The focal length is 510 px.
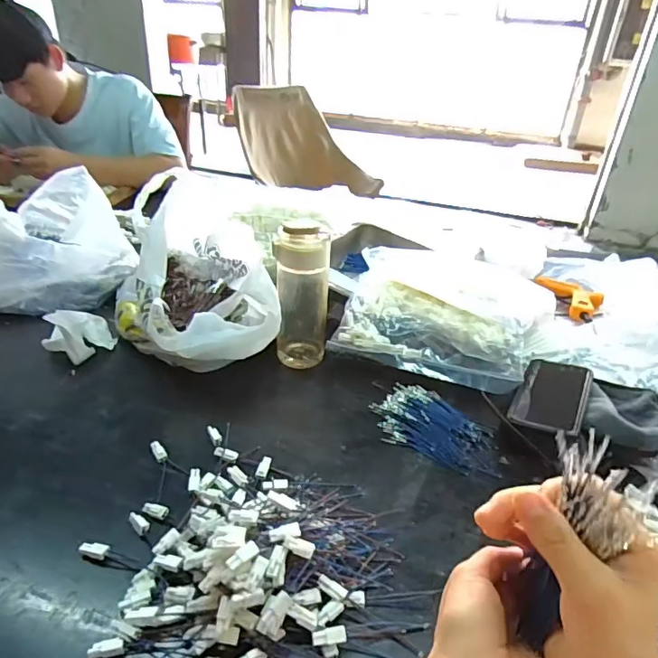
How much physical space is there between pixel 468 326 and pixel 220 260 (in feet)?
1.28

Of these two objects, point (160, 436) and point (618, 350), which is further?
point (618, 350)

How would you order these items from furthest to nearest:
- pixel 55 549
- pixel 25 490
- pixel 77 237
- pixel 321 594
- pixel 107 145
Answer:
pixel 107 145 > pixel 77 237 > pixel 25 490 > pixel 55 549 > pixel 321 594

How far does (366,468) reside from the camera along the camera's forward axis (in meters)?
0.56

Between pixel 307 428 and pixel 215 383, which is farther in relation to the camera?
pixel 215 383

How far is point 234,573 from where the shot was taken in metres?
0.39

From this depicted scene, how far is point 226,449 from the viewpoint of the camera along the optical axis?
0.56 m

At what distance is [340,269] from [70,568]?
617mm

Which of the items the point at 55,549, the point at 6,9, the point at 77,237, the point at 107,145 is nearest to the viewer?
the point at 55,549

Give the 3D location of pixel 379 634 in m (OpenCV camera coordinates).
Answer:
(0.040, 0.243, 0.407)

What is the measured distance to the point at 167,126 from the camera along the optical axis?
1.45 metres

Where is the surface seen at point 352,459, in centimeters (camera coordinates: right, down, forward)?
(2.7, 14.7, 57.5)

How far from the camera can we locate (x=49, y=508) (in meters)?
0.51

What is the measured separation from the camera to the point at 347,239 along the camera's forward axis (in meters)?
0.97

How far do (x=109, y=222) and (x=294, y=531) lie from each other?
70.1cm

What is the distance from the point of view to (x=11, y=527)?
0.49 metres

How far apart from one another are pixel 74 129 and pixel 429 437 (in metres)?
1.39

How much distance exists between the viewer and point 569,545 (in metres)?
0.25

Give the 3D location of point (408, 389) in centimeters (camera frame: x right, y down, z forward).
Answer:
(10.3, 7.7, 65.8)

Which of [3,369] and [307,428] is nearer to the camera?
[307,428]

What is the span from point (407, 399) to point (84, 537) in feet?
1.24

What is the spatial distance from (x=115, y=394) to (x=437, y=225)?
69.2 cm

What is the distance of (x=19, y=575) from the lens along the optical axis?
441 millimetres
